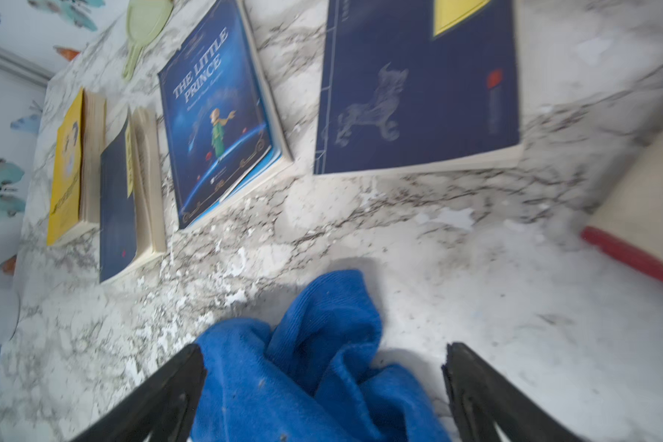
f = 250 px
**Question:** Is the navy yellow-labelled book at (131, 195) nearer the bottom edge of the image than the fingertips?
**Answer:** Nope.

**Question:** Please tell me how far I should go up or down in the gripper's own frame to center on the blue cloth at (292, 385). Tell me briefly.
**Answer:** I'd say 54mm down.

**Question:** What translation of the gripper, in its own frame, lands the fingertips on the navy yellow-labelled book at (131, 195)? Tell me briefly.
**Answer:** You'd move 225mm left, 22mm down and 213mm forward.

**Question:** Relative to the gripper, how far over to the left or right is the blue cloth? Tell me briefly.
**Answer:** About 15mm left.

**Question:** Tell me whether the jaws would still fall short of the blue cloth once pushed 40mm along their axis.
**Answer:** nope

